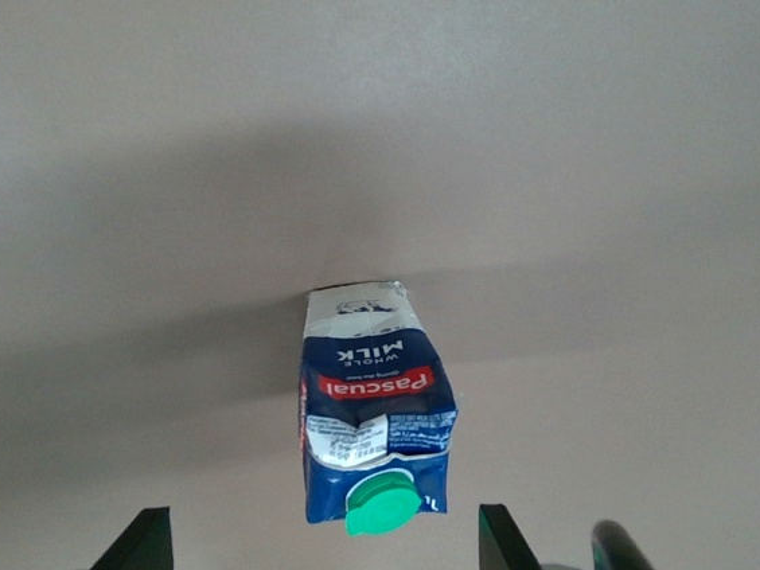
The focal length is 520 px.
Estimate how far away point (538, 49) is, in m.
0.343
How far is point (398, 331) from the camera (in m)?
0.301
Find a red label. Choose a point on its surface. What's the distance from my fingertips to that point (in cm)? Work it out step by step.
Where the fingertips would meet: pixel (325, 514), depth ≈ 16.4 cm
Red label: pixel (414, 379), depth ≈ 24.8 cm
Forward = object depth − fingertip depth = 24.8 − 16.4 = 8.4 cm
Right of the fingertips ≈ 3.7 cm
Down from the fingertips ≈ -3.4 cm
Distance = √(forward² + right² + down²) = √(8.4² + 3.7² + (-3.4)²) = 9.8 cm
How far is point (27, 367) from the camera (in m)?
0.420
